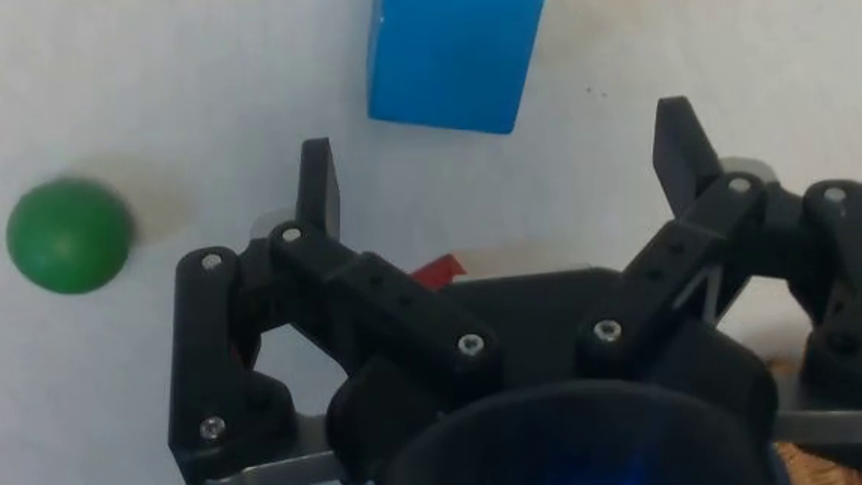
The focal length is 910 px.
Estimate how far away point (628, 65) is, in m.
0.340
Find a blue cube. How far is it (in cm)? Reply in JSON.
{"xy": [452, 24], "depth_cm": 27.1}
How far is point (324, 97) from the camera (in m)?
0.344
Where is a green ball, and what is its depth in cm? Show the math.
Pixel: (69, 235)
Endpoints: (6, 235), (134, 235)
Size in pixels = 134 − 6 = 128 px
Real size ≈ 4.6 cm
Depth = focal length × real size ÷ size in pixels = 910 × 4.6 ÷ 128 = 32.7 cm
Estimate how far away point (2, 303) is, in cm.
39.7
